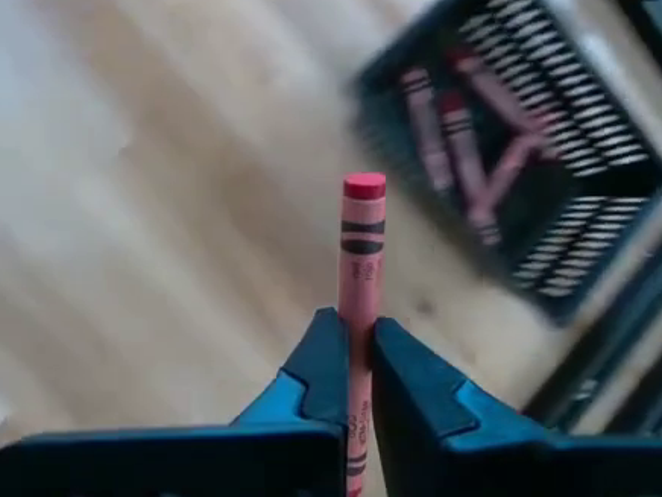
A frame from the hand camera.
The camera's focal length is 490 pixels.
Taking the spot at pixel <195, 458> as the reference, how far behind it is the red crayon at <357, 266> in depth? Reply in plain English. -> Along the optical axis, the red crayon at <357, 266> is offset behind the spot at pixel <195, 458> by 6.1 centimetres.
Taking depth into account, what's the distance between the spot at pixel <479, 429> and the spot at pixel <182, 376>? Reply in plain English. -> The vector from the spot at pixel <479, 429> to the spot at pixel <182, 376> has a length of 20.3 centimetres.
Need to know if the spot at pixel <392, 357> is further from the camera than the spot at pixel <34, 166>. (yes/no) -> No
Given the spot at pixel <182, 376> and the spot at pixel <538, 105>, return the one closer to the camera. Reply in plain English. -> Comparing how far the spot at pixel <182, 376> and the spot at pixel <538, 105> are from the camera, the nearer is the spot at pixel <182, 376>.
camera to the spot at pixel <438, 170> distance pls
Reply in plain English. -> The distance between the lens and the spot at pixel <438, 170> is 27.7 centimetres.
